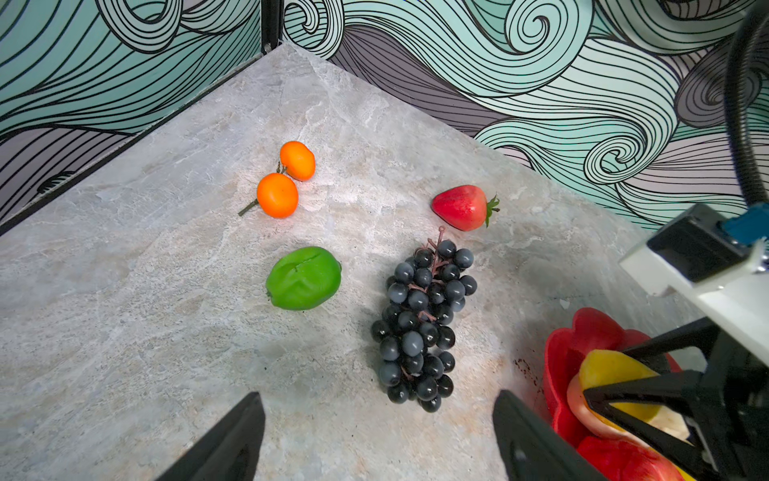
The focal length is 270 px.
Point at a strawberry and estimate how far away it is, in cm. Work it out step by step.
Location: (462, 207)
Endpoints: (439, 194), (488, 218)
Size in the image = sqrt((488 - 439)**2 + (218 - 194)**2) = 55 px
Real size ~ 7.2 cm
Distance from the camera = focal length * real size / size in the image = 270 * 7.2 / 55 = 35.3 cm
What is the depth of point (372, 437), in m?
0.22
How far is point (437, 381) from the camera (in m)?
0.24
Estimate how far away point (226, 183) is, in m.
0.30
